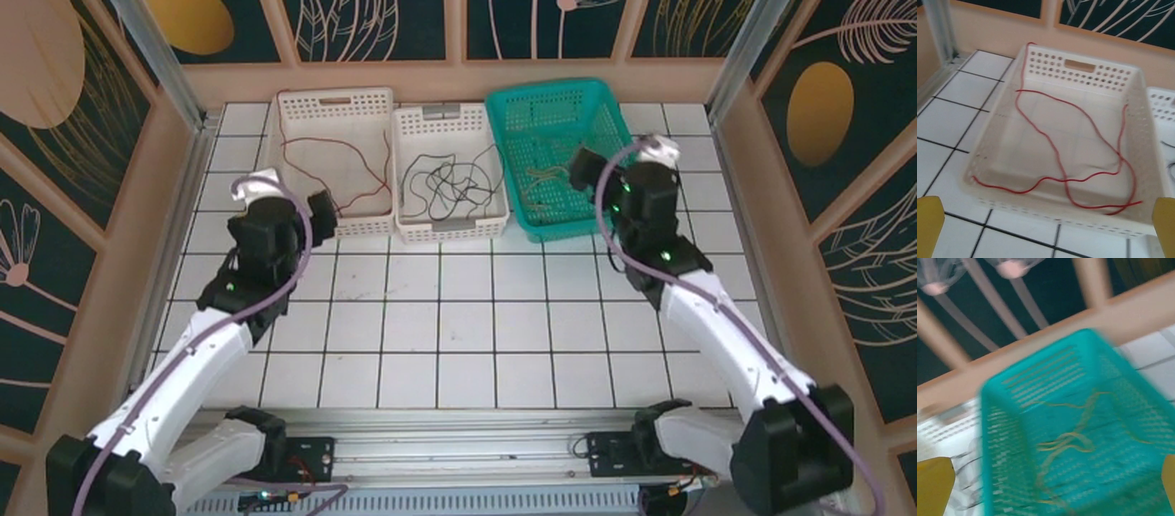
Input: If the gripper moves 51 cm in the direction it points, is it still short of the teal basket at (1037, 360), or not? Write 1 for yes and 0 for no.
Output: 0
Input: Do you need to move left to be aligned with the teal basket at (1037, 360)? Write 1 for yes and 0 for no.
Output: 1
